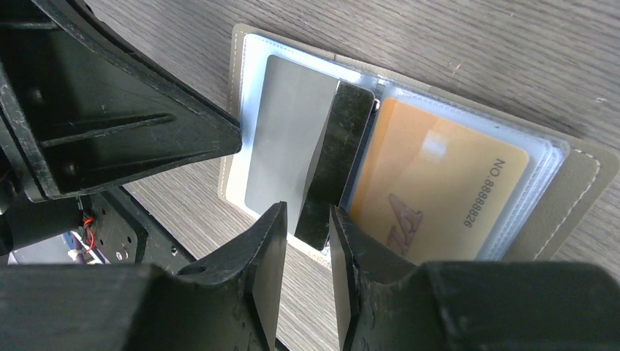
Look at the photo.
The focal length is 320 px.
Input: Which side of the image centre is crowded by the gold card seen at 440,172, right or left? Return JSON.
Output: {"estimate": "right"}
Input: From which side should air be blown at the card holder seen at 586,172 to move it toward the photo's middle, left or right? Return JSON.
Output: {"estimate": "right"}
